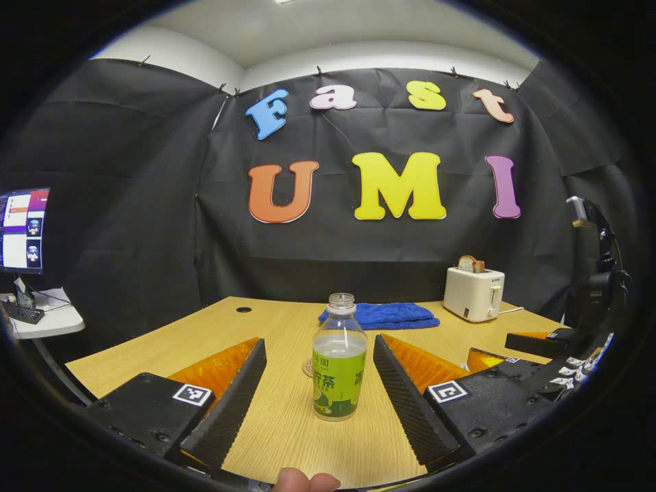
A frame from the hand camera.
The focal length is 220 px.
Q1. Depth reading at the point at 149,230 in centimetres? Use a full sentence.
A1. Along the camera's viewing axis, the point at 149,230 is 63.2 centimeters out.

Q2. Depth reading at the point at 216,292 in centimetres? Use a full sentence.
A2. Along the camera's viewing axis, the point at 216,292 is 83.1 centimeters out.

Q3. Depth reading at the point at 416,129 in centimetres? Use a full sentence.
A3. Along the camera's viewing axis, the point at 416,129 is 73.1 centimeters out.

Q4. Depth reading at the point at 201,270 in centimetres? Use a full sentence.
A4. Along the camera's viewing axis, the point at 201,270 is 83.4 centimeters out.

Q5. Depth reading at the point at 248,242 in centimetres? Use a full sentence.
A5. Along the camera's viewing axis, the point at 248,242 is 80.8 centimeters out.

